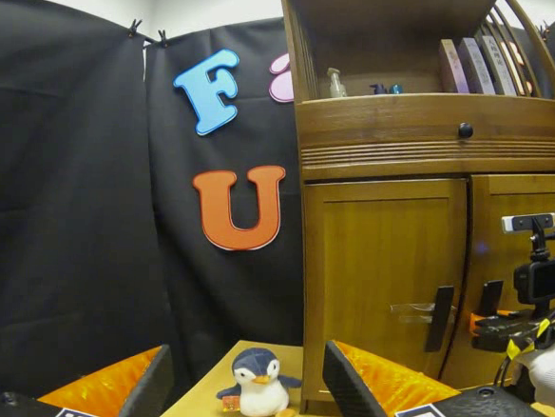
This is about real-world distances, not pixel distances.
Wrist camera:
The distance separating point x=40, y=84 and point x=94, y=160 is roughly 12.8 inches.
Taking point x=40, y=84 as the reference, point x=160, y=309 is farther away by 13.6 inches.
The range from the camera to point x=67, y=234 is 26.9 inches.
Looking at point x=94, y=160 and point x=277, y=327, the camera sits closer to point x=94, y=160.
